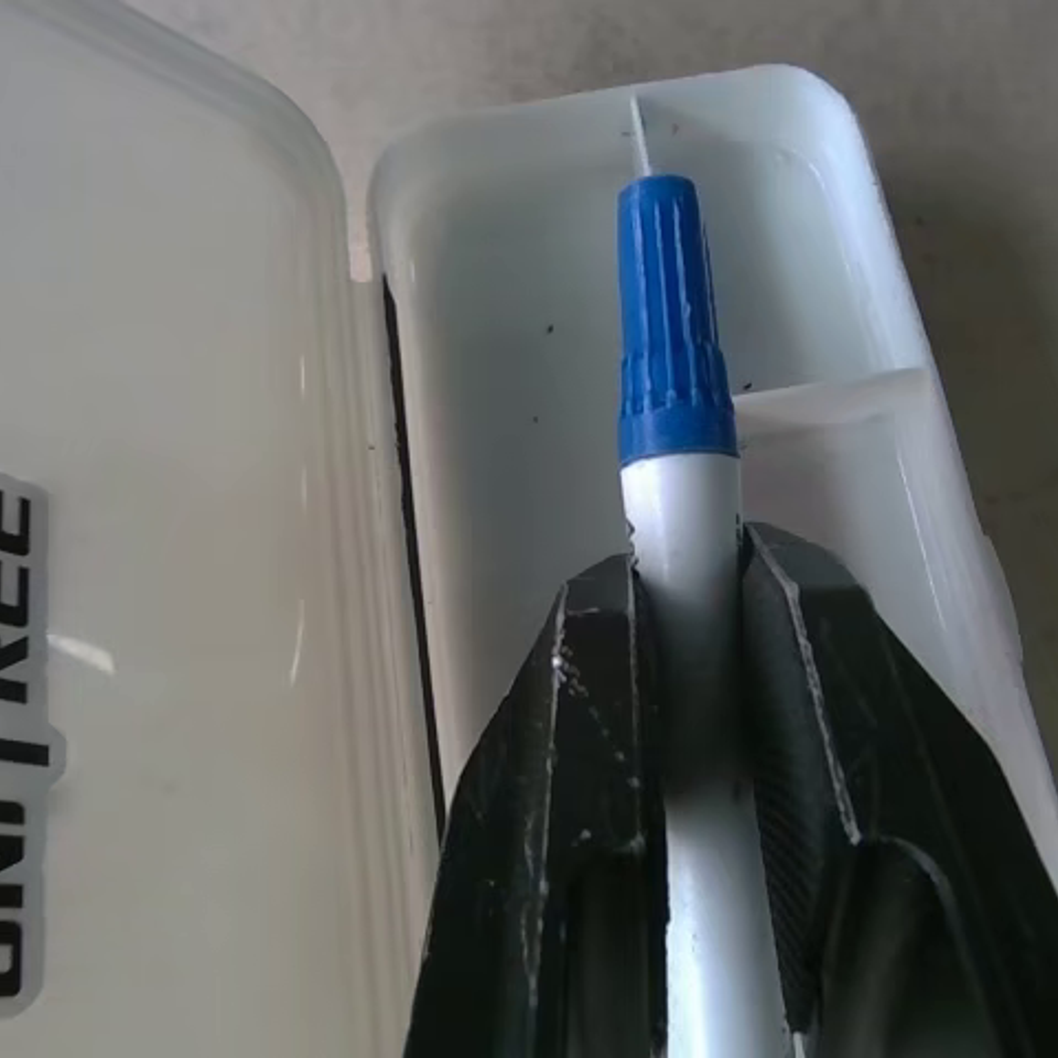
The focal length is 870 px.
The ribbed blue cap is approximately 0.011 m in width.
